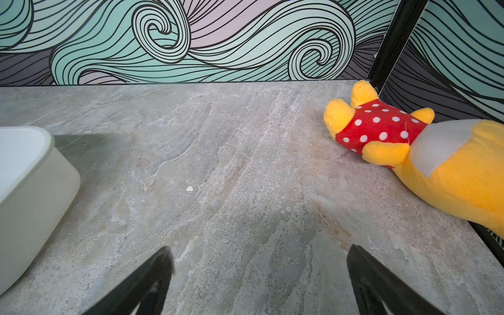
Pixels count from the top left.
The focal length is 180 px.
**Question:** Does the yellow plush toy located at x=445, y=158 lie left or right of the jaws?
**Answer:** right

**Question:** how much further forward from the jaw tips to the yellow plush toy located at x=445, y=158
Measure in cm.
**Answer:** 8.3 cm

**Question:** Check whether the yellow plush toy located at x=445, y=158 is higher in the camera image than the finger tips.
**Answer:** yes

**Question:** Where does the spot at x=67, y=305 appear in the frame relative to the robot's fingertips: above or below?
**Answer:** below

